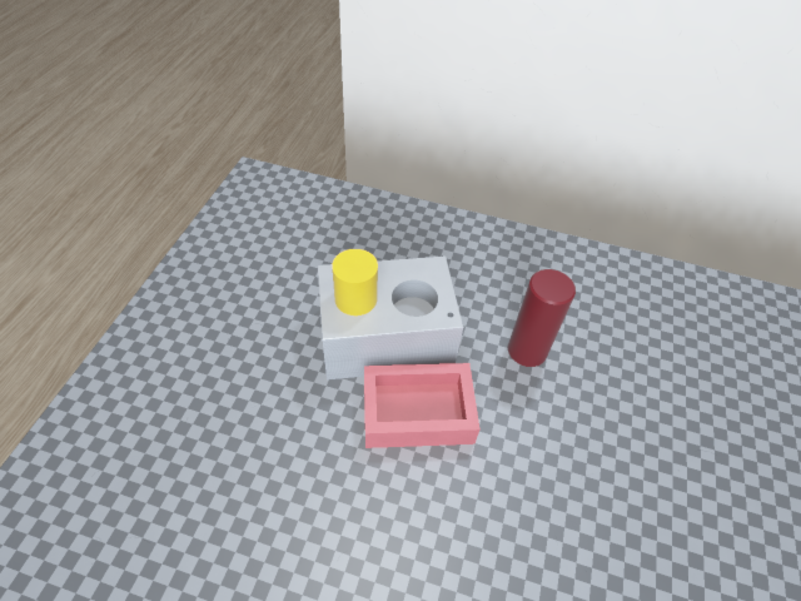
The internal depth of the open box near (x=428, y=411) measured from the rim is 1.6 centimeters.
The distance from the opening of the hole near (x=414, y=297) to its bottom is 2.2 centimeters.
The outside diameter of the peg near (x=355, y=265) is 3.3 centimeters.
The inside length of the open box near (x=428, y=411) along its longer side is 6.5 centimeters.
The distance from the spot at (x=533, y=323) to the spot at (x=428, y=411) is 10.3 centimeters.
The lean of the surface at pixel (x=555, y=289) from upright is 90°.
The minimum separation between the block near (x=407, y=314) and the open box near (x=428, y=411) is 0.6 centimeters.
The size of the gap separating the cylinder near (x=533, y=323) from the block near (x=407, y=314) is 4.8 centimeters.
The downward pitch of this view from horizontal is 52°.
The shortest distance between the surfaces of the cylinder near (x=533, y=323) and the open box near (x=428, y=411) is 4.5 centimeters.
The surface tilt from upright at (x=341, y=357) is 0°.
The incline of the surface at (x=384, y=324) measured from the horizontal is 0°.
